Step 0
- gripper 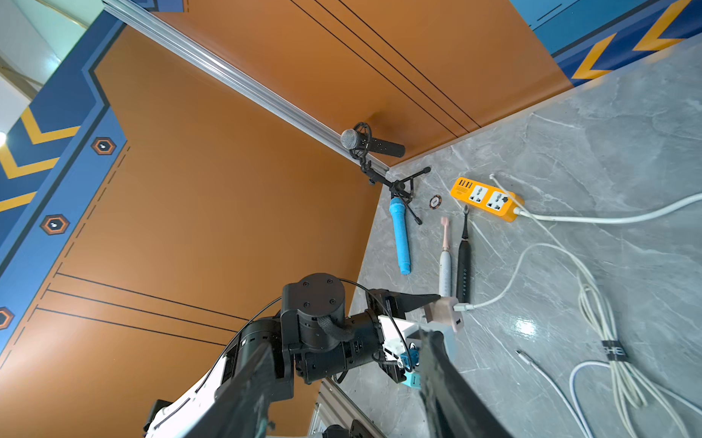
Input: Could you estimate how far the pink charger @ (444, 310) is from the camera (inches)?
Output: 14.3 in
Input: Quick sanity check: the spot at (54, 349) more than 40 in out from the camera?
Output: nope
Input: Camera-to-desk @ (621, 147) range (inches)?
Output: 15.8 in
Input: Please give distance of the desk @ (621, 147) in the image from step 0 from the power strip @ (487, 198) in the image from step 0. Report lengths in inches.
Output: 8.0 in
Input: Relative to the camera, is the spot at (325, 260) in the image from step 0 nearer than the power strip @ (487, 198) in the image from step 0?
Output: nope
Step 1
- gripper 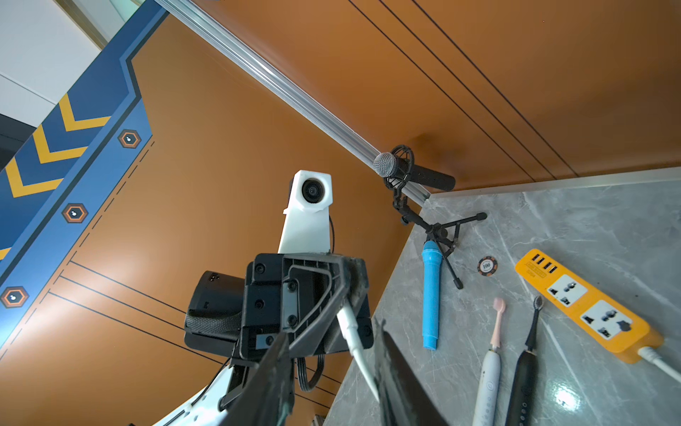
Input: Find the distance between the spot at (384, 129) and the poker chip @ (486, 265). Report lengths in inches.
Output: 15.2 in
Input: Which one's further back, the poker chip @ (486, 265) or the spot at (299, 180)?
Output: the poker chip @ (486, 265)
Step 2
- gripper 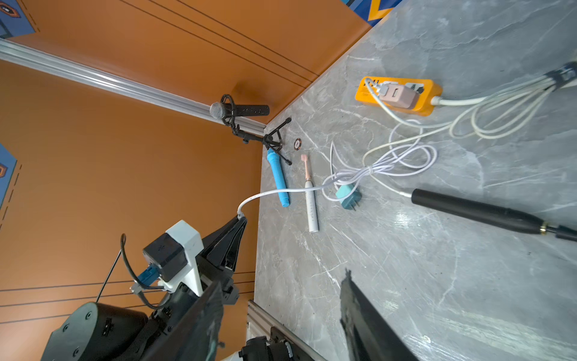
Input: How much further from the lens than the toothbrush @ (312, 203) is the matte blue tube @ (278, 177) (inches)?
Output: 6.4 in
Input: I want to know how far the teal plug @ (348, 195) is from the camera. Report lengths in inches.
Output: 17.6 in
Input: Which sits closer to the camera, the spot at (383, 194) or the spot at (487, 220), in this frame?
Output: the spot at (487, 220)
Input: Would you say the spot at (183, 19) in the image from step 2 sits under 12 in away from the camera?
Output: nope
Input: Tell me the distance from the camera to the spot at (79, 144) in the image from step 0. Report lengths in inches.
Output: 23.4 in
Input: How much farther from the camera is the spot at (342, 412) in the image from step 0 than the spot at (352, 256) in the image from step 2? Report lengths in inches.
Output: 10.9 in
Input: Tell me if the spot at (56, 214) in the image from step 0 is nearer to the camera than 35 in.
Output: yep
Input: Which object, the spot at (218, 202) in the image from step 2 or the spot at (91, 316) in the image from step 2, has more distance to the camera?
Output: the spot at (218, 202) in the image from step 2
